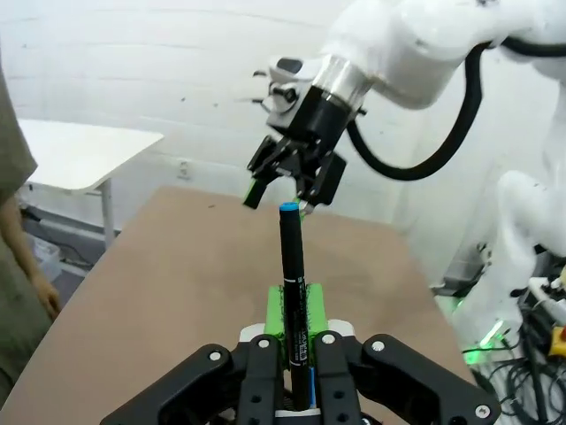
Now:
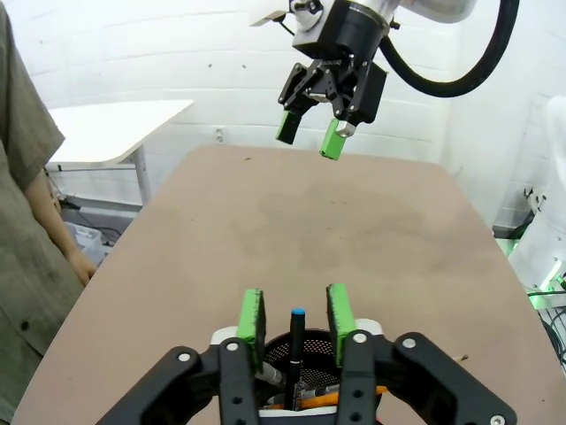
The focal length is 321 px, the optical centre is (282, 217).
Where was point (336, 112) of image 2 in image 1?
[298, 192]
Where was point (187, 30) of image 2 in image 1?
[167, 60]
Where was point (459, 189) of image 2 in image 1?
[408, 251]
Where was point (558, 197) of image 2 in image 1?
[502, 264]
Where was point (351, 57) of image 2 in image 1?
[318, 142]
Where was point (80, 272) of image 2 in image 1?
[41, 294]
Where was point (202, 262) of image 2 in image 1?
[163, 307]
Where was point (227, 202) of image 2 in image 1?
[189, 249]
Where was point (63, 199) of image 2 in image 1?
[24, 209]
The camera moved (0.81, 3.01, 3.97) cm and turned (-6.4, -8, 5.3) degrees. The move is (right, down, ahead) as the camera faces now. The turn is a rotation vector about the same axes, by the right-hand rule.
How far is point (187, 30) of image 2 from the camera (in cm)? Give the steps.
In image 1: (167, 60)
Lens distortion: too large to triangulate
Depth by eye ≈ 142.4 cm
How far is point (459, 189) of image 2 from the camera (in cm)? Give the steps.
In image 1: (408, 251)
Lens distortion: too large to triangulate
Depth by eye ≈ 58.8 cm
